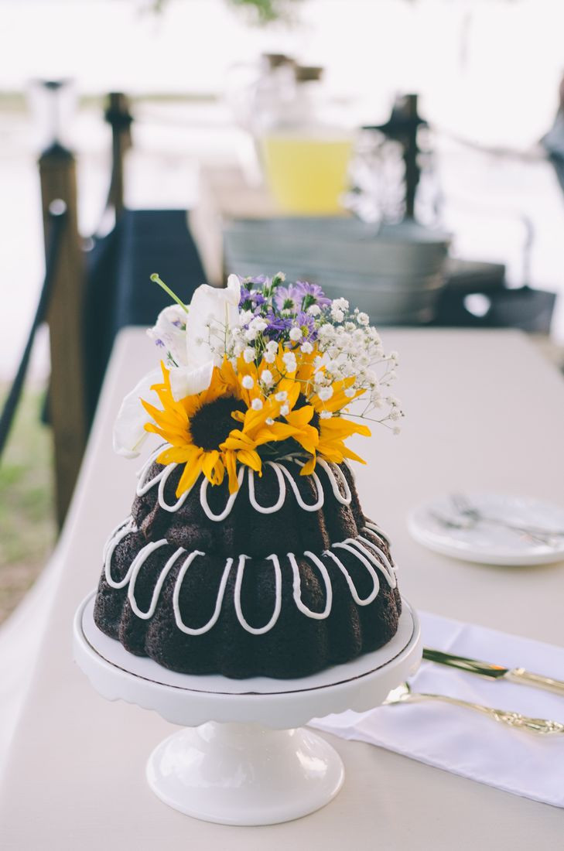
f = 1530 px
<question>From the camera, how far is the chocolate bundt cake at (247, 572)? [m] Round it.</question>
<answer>1.21 m.</answer>
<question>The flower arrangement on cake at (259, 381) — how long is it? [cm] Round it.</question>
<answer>22 cm.</answer>
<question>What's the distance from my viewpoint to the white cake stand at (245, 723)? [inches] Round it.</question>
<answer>48 in.</answer>
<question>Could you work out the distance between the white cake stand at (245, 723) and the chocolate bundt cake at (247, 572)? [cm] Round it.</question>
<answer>12 cm.</answer>
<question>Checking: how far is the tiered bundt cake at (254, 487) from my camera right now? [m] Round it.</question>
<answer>1.23 m.</answer>
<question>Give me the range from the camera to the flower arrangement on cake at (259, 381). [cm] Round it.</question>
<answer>122 cm.</answer>
